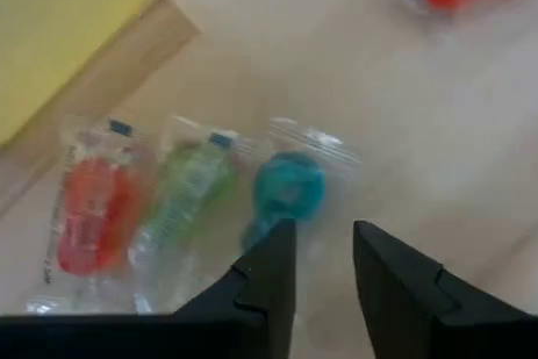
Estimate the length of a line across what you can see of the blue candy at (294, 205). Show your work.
Real span ≈ 2.5 cm
Opposite edges: (253, 198), (317, 210)
Apparent span = √((317 − 253)² + (210 − 198)²) = 65 px
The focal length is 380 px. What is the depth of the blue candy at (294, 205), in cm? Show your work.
Depth = focal length × real span ÷ apparent span = 380 × 2.5 ÷ 65 = 14.6 cm
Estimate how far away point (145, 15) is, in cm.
15.0
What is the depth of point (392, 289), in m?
0.076
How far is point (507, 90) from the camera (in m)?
0.141
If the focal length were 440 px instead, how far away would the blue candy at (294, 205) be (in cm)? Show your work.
Depth = focal length × real span ÷ apparent span = 440 × 2.5 ÷ 65 = 16.9 cm
